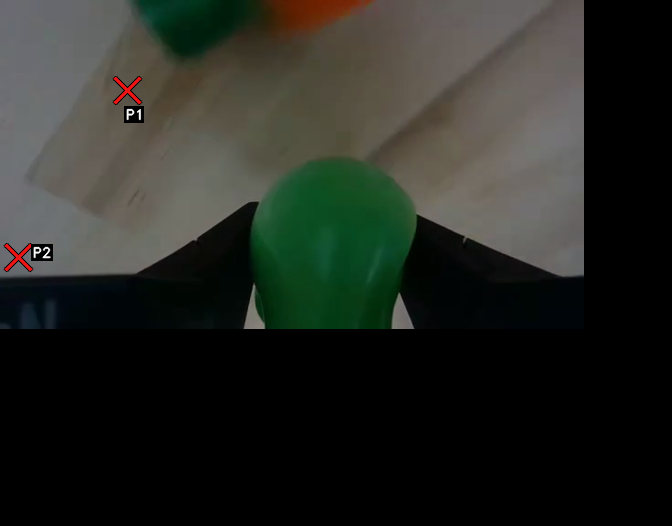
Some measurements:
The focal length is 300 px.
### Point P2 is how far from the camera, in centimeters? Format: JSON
{"value_cm": 13.1}

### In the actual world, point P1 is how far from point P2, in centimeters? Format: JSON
{"value_cm": 10.0}

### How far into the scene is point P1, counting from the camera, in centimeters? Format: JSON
{"value_cm": 9.7}

